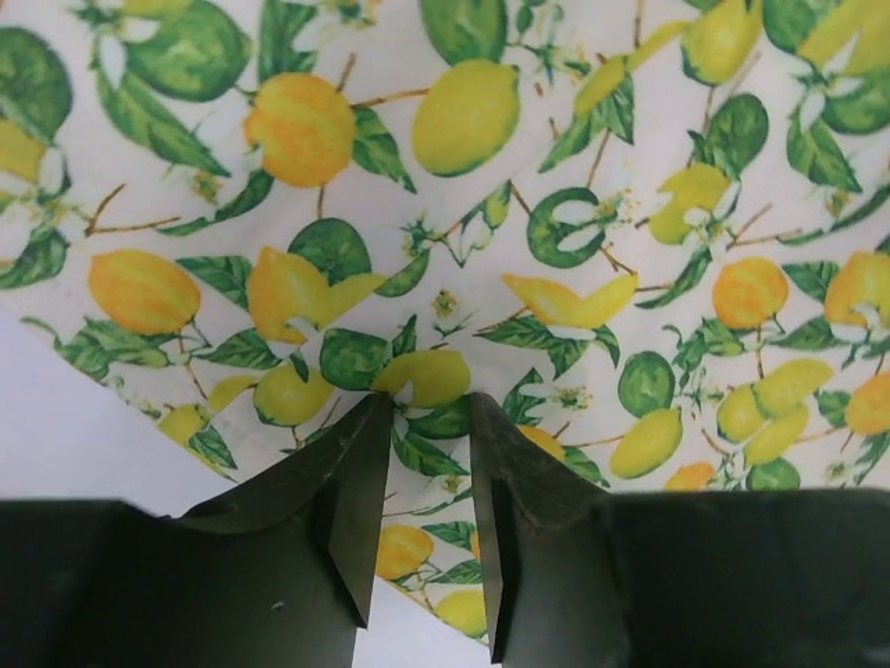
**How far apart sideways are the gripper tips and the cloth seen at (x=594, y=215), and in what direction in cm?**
Right by 4.1 cm

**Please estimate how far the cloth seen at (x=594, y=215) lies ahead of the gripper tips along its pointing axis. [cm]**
Roughly 2.4 cm

